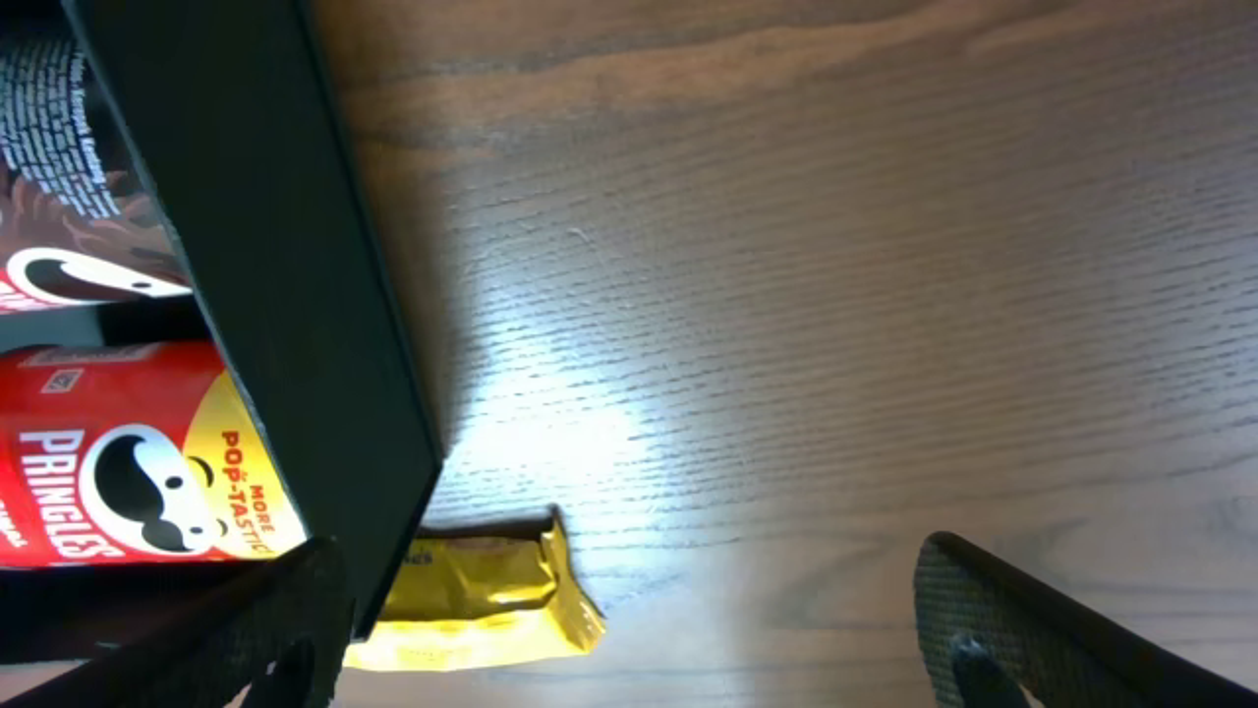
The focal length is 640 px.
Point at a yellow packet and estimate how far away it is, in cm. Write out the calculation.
Pixel: (486, 606)
Edges: (459, 540), (477, 666)
Span in the image = sqrt((477 - 459)^2 + (666 - 540)^2) = 127 px
Real span: about 4.9 cm
Distance from the camera = focal length * real span / span in the image = 640 * 4.9 / 127 = 24.7 cm
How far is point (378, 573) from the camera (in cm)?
18.5
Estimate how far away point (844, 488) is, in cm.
24.6
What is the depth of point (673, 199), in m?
0.197
